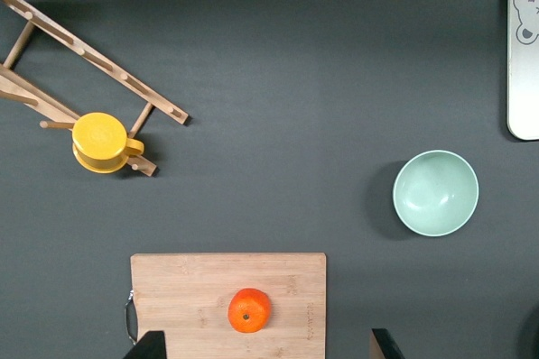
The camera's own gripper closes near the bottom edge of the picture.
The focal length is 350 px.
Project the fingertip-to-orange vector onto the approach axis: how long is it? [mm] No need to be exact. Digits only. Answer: 373
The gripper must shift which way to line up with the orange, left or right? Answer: left
